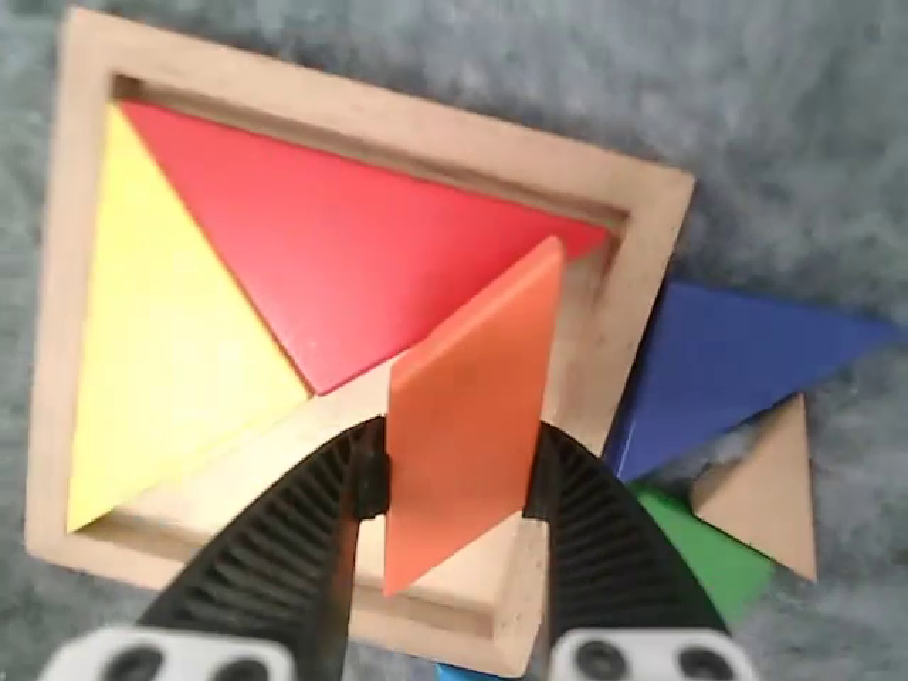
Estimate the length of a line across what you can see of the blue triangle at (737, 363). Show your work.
Actual span ~ 3.1 cm
Opposite edges: (694, 283), (763, 410)
Span in pixels = sqrt((763 - 694)**2 + (410 - 283)**2) = 145 px
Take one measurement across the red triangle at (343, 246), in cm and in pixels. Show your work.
Actual span ~ 4.7 cm
Opposite edges: (306, 384), (365, 165)
Span in pixels = sqrt((365 - 306)**2 + (384 - 165)**2) = 227 px
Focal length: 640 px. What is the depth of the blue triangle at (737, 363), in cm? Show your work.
Distance from the camera = focal length * actual span / span in pixels = 640 * 3.1 / 145 = 13.7 cm
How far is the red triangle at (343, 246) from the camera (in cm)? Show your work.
Distance from the camera = focal length * actual span / span in pixels = 640 * 4.7 / 227 = 13.3 cm
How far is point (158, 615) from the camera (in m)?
0.079
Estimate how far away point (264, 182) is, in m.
0.123
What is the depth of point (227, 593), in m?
0.083
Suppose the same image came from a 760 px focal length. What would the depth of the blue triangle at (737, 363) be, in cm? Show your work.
Distance from the camera = focal length * actual span / span in pixels = 760 * 3.1 / 145 = 16.2 cm
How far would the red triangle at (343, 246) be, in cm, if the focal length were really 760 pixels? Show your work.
Distance from the camera = focal length * actual span / span in pixels = 760 * 4.7 / 227 = 15.7 cm
